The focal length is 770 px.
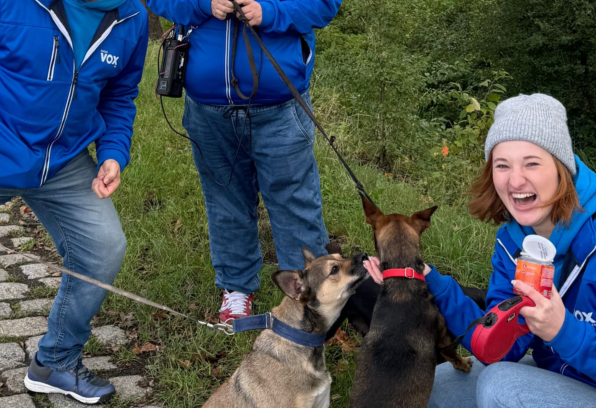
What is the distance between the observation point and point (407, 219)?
3.67 metres

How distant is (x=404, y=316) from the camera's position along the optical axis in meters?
3.36

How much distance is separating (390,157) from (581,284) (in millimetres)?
5149

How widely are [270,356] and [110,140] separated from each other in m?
1.36

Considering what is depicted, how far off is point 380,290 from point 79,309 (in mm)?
1548

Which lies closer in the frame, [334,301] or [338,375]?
[334,301]

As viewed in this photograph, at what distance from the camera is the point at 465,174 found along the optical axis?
7185 millimetres

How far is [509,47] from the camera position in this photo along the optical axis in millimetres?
12400

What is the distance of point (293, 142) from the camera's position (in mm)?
4157

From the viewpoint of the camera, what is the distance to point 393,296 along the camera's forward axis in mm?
3400

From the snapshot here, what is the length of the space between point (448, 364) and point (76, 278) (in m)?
1.90

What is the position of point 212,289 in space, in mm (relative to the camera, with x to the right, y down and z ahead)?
(-568, 563, 5092)

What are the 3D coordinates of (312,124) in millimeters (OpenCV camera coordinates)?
(79, -463, 4449)

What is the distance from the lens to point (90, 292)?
3.85 m

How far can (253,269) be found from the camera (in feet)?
15.5

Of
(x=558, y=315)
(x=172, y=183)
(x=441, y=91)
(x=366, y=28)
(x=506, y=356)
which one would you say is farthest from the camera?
(x=441, y=91)

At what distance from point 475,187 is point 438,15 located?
1158cm

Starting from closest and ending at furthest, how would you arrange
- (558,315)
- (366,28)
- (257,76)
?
(558,315) → (257,76) → (366,28)

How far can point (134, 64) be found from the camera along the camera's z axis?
3911 mm

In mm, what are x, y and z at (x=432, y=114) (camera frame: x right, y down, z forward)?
(1924, -1286, 11117)

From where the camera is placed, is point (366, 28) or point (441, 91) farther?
point (441, 91)

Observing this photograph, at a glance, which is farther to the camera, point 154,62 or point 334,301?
point 154,62

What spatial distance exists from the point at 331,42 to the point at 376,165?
14.5 feet
